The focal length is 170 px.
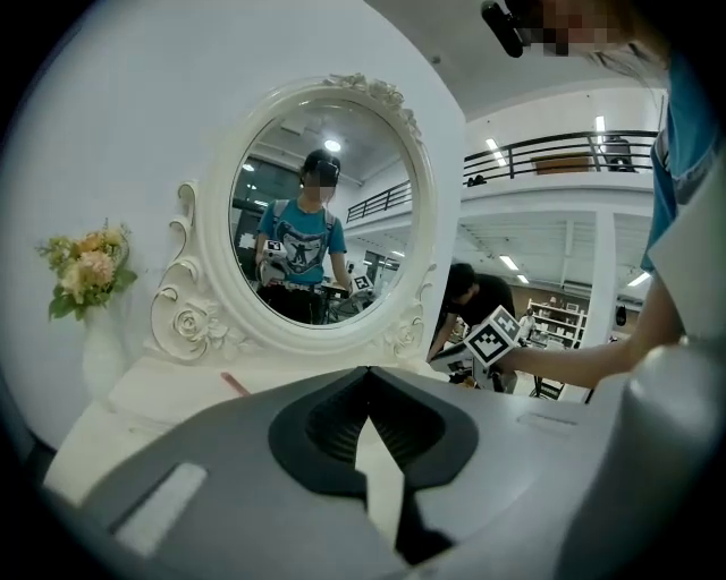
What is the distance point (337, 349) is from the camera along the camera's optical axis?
1.196 ft

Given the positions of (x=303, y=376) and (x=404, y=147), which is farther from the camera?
(x=404, y=147)

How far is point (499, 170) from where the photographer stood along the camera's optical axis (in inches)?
78.50

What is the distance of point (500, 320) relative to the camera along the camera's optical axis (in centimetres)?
24.6

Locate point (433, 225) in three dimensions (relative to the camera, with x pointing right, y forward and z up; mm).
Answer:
(197, 461, 176)

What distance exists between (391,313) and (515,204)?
249.6 centimetres

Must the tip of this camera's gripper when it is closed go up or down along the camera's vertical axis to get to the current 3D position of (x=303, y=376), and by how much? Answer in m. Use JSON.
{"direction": "down", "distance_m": 0.137}

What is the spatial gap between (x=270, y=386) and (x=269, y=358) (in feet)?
0.185

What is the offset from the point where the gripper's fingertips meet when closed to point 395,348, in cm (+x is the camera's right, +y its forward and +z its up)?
(7.6, 35.7, -12.3)

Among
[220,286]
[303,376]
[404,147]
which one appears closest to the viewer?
[220,286]

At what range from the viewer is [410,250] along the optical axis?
47.6 cm

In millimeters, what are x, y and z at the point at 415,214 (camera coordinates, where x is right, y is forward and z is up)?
(146, 468, 211)

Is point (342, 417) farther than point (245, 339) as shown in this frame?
No

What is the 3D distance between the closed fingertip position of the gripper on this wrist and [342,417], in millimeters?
42

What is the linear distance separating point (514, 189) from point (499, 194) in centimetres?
22.4

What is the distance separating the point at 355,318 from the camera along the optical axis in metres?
0.422

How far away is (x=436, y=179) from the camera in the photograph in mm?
470

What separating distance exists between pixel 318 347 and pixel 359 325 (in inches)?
4.37

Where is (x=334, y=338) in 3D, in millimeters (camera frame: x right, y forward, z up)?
(-69, 359, -112)

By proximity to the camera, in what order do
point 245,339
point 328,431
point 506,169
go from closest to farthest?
point 328,431 → point 245,339 → point 506,169

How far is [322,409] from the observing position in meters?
0.065

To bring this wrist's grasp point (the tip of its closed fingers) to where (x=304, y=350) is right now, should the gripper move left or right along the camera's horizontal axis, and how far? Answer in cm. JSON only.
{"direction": "left", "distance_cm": 13.2}

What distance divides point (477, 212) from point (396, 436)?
2.896 meters

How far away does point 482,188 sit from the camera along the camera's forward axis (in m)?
2.015

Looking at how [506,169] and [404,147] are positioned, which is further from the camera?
[506,169]

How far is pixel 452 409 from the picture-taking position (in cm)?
5.6

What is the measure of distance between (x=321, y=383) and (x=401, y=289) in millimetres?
394
